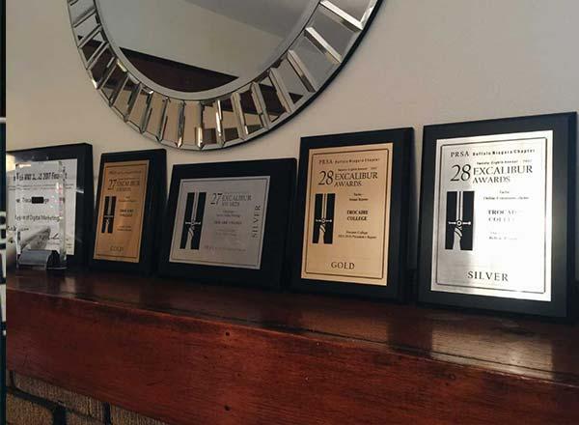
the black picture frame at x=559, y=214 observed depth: 4 ft
